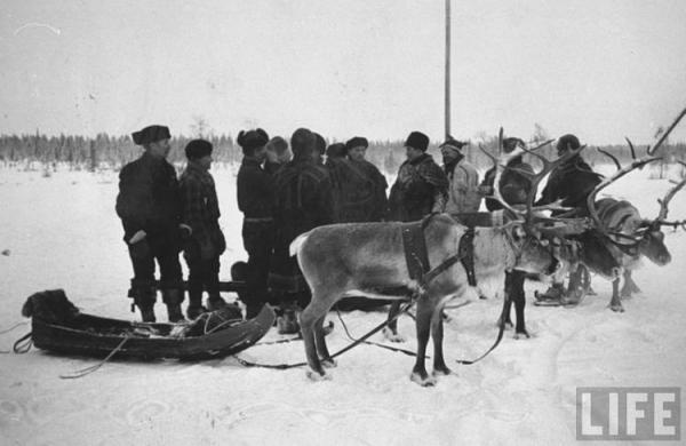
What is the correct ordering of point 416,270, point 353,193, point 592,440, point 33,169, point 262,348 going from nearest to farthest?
1. point 592,440
2. point 416,270
3. point 262,348
4. point 353,193
5. point 33,169

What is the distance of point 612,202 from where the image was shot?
6973mm

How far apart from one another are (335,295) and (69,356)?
273 cm

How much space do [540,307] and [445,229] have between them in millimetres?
3165

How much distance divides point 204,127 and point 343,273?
12.2 metres

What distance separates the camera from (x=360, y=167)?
7.00 meters

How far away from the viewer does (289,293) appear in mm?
6000

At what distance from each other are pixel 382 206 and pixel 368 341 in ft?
8.37

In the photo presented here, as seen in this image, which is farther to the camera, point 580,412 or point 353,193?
point 353,193

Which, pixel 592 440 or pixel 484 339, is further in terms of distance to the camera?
pixel 484 339

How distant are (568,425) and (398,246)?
1881 millimetres

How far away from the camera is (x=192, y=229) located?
5.97m

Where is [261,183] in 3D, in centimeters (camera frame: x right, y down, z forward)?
(-102, -49, 610)

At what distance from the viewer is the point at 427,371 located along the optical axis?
14.4 feet

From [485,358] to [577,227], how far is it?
170 centimetres

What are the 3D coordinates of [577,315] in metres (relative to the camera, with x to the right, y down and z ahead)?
(3.01, 1.18, 6.24)

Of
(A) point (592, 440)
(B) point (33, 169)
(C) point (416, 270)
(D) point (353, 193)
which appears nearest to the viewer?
(A) point (592, 440)

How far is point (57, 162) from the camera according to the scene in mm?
19906

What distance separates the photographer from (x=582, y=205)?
678cm

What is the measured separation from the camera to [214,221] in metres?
6.13

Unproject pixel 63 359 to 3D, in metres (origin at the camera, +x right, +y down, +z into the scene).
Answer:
(-2.71, 1.32, 4.73)

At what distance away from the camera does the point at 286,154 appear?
6.68 m

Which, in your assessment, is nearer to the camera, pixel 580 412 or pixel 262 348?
pixel 580 412
